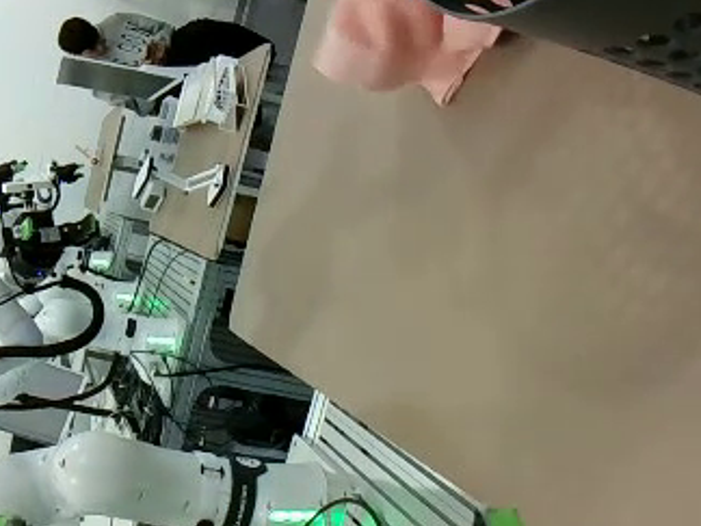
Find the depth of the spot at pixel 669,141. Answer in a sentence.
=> In this image, the depth of the spot at pixel 669,141 is roughly 0.475 metres.
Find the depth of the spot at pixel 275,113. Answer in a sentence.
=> In this image, the depth of the spot at pixel 275,113 is roughly 2.137 metres.
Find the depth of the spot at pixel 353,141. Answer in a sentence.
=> In this image, the depth of the spot at pixel 353,141 is roughly 0.946 metres.
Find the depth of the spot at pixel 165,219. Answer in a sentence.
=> In this image, the depth of the spot at pixel 165,219 is roughly 2.654 metres.
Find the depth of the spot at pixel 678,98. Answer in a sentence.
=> In this image, the depth of the spot at pixel 678,98 is roughly 0.475 metres.
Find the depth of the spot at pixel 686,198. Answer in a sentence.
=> In this image, the depth of the spot at pixel 686,198 is roughly 0.453 metres.
